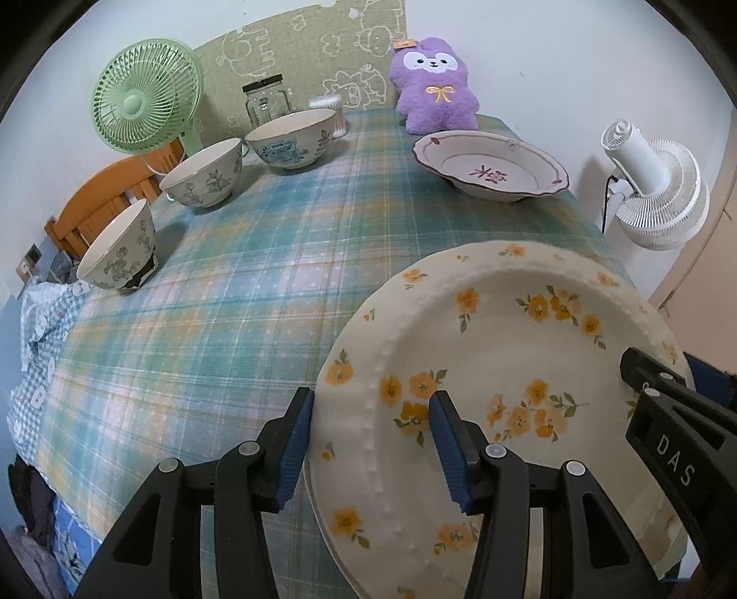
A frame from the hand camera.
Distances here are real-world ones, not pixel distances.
[request] Report the point-to-point distance between point x=399, y=256 and point x=220, y=128.
[reply] approx. 59.8 cm
[request] So is point x=220, y=128 further from the camera than 20 cm, would you say?
[reply] yes
[request] Compute the norm of the vector from point x=590, y=446 to point x=326, y=342.
[reply] approx. 17.3 cm
[request] Which one's nearer, point x=590, y=446 or point x=338, y=513?
[reply] point x=338, y=513
